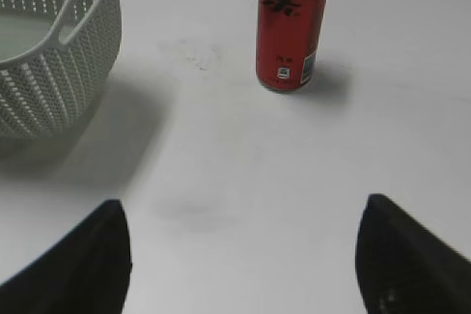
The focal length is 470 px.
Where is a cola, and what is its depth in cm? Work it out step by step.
Pixel: (295, 10)
Endpoints: (257, 5), (323, 9)
Size in the image = sqrt((323 - 257)**2 + (9 - 5)**2) = 66 px
True size ~ 5.2 cm
Distance = focal length * true size / size in the image = 470 * 5.2 / 66 = 37.0 cm
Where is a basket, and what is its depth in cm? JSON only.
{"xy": [37, 69], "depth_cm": 28.5}
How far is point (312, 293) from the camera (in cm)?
31.6
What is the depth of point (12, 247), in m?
0.331
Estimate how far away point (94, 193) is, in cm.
36.0
